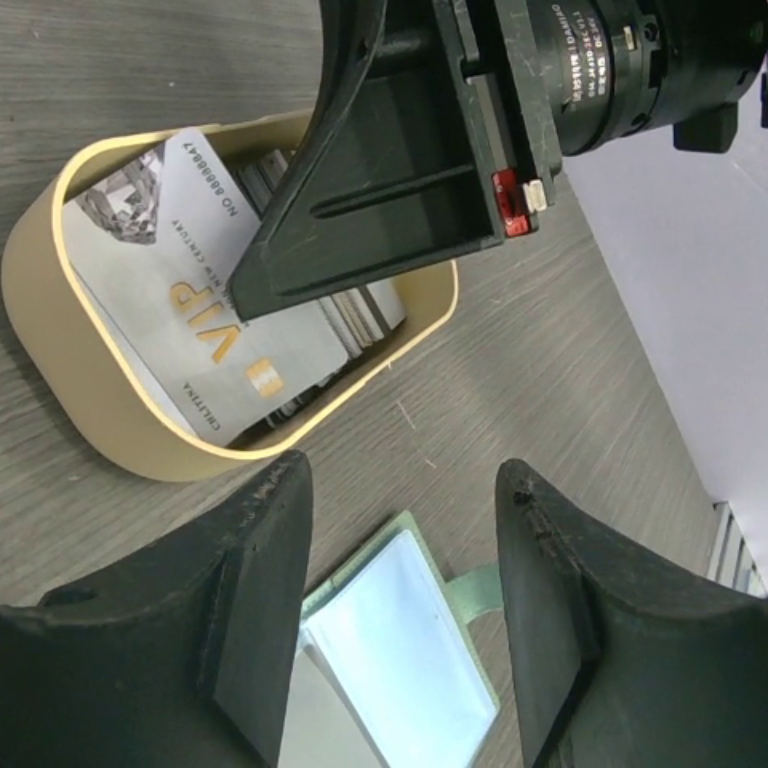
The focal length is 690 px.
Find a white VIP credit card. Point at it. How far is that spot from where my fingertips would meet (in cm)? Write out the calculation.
Where the fingertips would meet: at (401, 471), depth ≈ 14.9 cm
White VIP credit card: at (160, 224), depth ≈ 20.6 cm
Ahead = object depth - fingertip depth = 20.6 - 14.9 = 5.7 cm
Right of the fingertips ≈ -7.3 cm
Down from the fingertips ≈ -6.7 cm
Distance = sqrt(ahead^2 + right^2 + down^2) = sqrt(5.7^2 + (-7.3)^2 + (-6.7)^2) = 11.4 cm
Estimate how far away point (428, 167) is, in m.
0.210
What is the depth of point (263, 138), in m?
0.260
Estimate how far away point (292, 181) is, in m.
0.197
